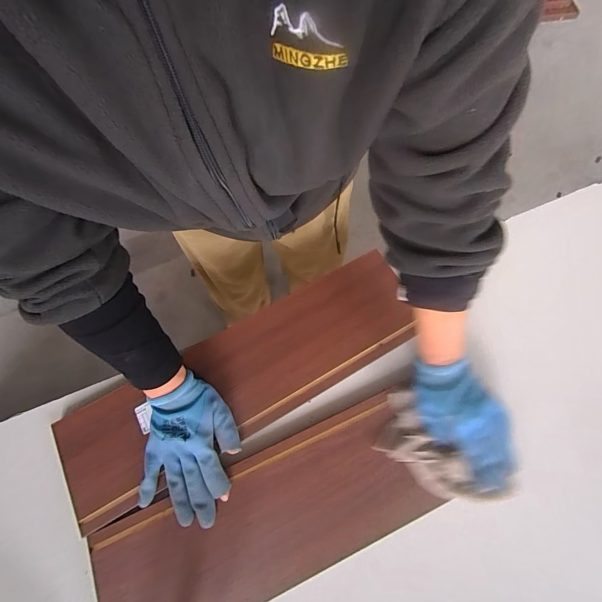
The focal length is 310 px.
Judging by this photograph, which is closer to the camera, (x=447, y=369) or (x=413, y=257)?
(x=413, y=257)

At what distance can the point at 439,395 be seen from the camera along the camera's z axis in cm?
40.1

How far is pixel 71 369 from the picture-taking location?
3.768ft

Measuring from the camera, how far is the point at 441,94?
0.18 m

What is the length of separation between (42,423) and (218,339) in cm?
67.7

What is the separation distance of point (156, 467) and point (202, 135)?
16.40 inches

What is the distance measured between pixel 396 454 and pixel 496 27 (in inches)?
17.12

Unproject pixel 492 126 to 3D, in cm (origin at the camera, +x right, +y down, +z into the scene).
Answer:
(13.7, -12.5, 21.7)

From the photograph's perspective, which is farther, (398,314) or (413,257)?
(398,314)

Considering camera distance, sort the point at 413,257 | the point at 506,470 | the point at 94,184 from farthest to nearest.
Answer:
the point at 506,470, the point at 413,257, the point at 94,184

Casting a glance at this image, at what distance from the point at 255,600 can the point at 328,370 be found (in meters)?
0.29

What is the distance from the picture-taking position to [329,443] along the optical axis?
0.44 metres

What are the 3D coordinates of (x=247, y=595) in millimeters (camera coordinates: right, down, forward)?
(-64, 357, 389)

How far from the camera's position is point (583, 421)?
923 millimetres

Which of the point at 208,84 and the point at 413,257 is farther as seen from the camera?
the point at 413,257

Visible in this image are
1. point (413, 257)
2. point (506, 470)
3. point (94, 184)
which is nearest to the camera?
point (94, 184)

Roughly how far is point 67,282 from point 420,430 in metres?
0.44

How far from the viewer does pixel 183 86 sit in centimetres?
19.4

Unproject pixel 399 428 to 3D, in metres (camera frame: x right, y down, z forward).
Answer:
(0.136, 0.174, 0.427)

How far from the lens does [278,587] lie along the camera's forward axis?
39.0 centimetres

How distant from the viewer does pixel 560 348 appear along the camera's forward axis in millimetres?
998

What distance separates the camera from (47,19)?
146mm

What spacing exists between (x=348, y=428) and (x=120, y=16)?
0.46 meters
